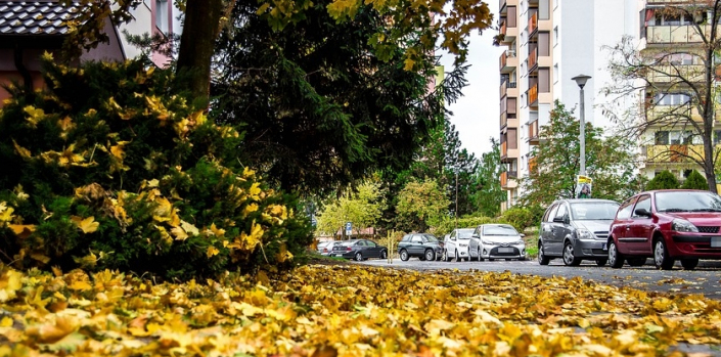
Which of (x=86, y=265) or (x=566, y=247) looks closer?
(x=86, y=265)

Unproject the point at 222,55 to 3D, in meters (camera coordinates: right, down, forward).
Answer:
(-3.10, -2.76, 18.40)

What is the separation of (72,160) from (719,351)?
4554 millimetres

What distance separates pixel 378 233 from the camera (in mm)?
78026

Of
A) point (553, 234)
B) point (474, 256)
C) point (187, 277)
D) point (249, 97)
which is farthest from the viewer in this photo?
point (474, 256)

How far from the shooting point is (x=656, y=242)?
53.0ft

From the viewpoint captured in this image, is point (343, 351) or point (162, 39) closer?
point (343, 351)

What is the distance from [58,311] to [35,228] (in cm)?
193

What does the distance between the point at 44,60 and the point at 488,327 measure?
15.7 ft

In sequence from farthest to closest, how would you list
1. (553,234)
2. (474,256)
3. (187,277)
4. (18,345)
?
(474,256), (553,234), (187,277), (18,345)

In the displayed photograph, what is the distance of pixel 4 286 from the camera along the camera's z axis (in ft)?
13.7

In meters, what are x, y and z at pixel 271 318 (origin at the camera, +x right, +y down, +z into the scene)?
(-0.46, 0.73, 4.23)

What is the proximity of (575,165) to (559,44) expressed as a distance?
73.8ft

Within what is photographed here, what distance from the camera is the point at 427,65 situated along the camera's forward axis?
1784 cm

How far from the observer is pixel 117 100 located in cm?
691

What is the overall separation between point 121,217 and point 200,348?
3.03 metres

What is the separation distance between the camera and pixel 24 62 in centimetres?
1467

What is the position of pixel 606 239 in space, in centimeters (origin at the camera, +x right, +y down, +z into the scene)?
(583, 145, 1933)

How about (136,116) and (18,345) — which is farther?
(136,116)

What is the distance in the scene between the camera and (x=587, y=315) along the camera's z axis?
5.64 m

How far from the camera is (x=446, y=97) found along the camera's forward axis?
18.8 m

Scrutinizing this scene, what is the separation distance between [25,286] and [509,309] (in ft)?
10.0

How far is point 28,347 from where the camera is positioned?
283cm
